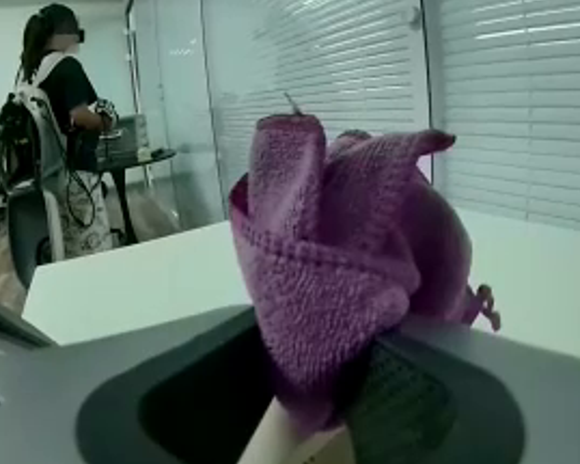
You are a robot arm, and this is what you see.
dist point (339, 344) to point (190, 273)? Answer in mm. 359
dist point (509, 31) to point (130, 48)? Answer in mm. 4456
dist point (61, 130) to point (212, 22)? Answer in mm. 818
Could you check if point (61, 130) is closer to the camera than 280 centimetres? Yes.
